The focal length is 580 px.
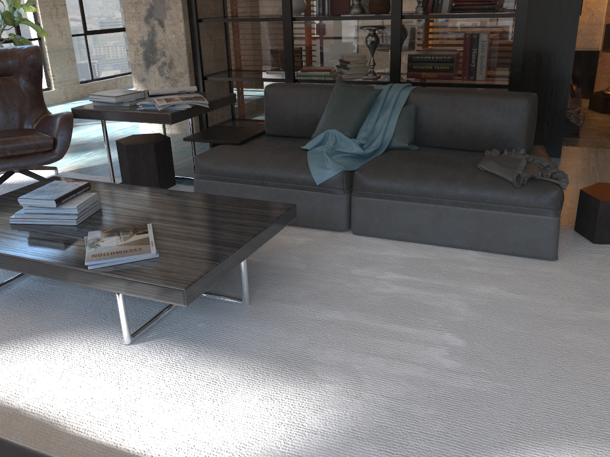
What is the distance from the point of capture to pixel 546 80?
4.29 m

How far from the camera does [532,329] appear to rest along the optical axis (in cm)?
222

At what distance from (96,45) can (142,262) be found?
7132 millimetres

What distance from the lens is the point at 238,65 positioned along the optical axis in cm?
595

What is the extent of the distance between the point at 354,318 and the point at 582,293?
0.99 meters

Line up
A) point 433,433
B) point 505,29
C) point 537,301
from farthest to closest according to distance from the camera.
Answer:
point 505,29 > point 537,301 > point 433,433

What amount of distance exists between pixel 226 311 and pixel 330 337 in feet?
1.54

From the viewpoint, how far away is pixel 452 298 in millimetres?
2454

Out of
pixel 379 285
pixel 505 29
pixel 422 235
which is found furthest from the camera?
pixel 505 29

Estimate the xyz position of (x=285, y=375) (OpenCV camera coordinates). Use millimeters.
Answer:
(-67, 505, 2004)

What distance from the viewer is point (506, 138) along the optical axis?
10.4ft

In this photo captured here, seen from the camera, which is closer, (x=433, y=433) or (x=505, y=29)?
(x=433, y=433)

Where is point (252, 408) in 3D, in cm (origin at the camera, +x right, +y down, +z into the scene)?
(-17, 57, 185)

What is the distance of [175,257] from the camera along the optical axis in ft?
7.17

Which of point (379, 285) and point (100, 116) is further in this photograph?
point (100, 116)

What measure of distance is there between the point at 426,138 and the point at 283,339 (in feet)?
5.58

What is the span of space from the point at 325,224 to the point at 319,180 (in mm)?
250

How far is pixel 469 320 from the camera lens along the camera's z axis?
2288 millimetres

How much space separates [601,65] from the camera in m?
9.01

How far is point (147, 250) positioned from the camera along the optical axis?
2195mm

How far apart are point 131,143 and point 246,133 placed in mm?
757

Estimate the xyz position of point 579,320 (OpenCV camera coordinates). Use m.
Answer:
(1.06, 0.36, 2.26)

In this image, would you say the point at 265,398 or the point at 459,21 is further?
the point at 459,21
